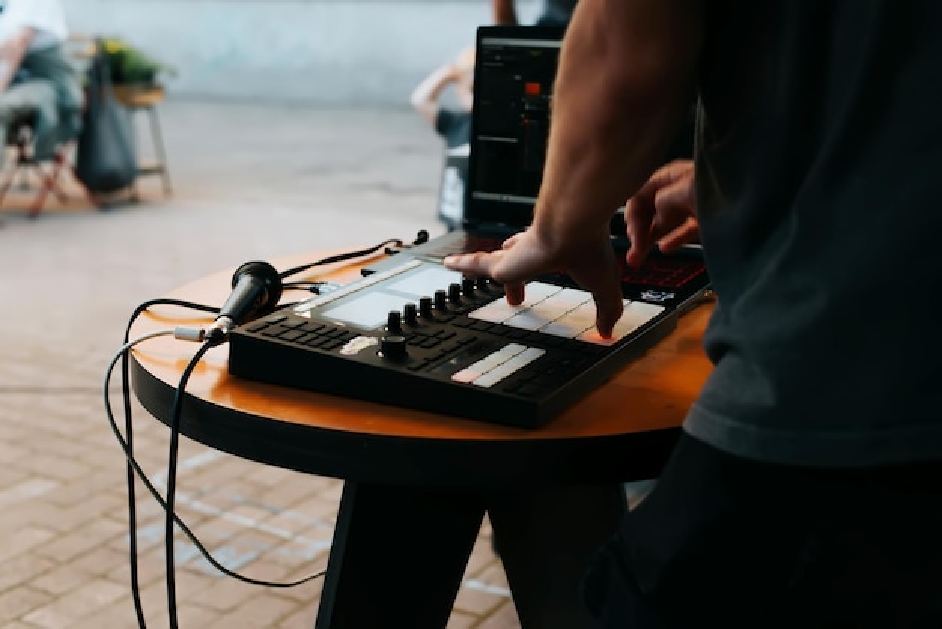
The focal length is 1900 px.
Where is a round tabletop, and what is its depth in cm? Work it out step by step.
Pixel: (402, 432)
Edge pixels: (136, 387), (677, 432)
Size in pixels = sqrt((677 - 136)**2 + (432 - 387)**2) = 543 px
Physical size ~ 46.7 cm
Distance from the camera = focal length * physical size / size in pixels = 1900 * 46.7 / 543 = 163.4 cm
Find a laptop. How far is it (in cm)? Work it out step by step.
Pixel: (522, 167)
Edge pixels: (477, 29), (664, 306)
Size in pixels = sqrt((664 - 477)**2 + (306 - 29)**2) = 334 px
Physical size ~ 37.5 cm
Distance from the camera = focal length * physical size / size in pixels = 1900 * 37.5 / 334 = 213.3 cm
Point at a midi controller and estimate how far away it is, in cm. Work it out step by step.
Pixel: (446, 345)
Edge pixels: (229, 342), (659, 339)
Size in pixels = sqrt((659 - 229)**2 + (342 - 339)**2) = 430 px
Physical size ~ 38.3 cm
Distance from the camera = focal length * physical size / size in pixels = 1900 * 38.3 / 430 = 169.2 cm
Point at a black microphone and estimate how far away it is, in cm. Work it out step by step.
Pixel: (247, 297)
Edge pixels: (209, 339), (274, 268)
Size in pixels = sqrt((274 - 209)**2 + (339 - 268)**2) = 96 px
Physical size ~ 9.4 cm
Distance from the camera = focal length * physical size / size in pixels = 1900 * 9.4 / 96 = 186.0 cm
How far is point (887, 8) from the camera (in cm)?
137.4
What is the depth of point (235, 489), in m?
3.19
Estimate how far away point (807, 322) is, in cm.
139.4
